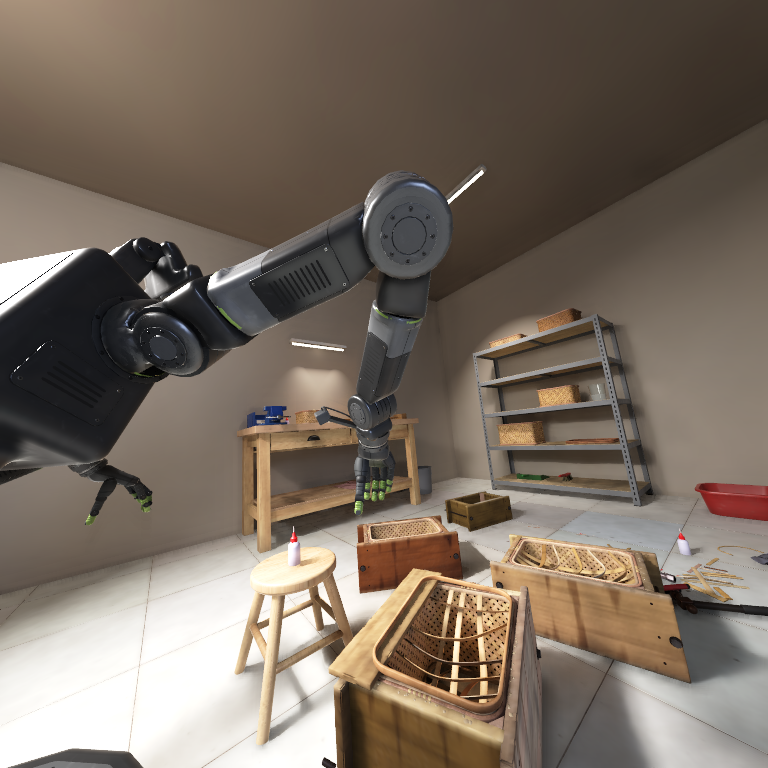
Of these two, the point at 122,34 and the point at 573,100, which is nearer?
the point at 122,34

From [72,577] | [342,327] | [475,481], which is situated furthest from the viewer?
[475,481]

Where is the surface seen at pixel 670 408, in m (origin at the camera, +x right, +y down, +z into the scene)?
(2.309, 0.197, 2.253)

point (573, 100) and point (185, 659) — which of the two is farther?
point (573, 100)

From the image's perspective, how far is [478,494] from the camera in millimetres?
2178

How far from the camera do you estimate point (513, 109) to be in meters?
1.748

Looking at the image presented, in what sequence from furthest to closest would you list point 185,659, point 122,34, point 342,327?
point 342,327
point 122,34
point 185,659

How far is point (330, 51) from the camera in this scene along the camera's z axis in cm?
141.6

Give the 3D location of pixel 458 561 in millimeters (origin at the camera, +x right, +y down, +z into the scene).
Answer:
(341, 811, 1278)

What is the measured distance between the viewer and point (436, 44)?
1423 millimetres

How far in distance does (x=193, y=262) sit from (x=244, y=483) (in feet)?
6.206

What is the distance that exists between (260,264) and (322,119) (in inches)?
80.98

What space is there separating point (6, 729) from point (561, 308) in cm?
396.3

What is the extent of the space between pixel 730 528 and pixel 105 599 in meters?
3.296

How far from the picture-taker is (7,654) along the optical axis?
102.3cm

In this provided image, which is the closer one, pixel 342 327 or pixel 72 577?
pixel 72 577

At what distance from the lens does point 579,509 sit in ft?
6.855

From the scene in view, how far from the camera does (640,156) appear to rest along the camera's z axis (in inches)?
84.40

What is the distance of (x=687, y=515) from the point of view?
1796 millimetres

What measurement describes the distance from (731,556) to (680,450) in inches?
48.29

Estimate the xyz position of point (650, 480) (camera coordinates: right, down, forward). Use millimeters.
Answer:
(2220, 804, 2329)

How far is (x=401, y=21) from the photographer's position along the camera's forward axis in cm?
133.3

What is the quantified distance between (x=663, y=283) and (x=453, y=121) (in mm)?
2119
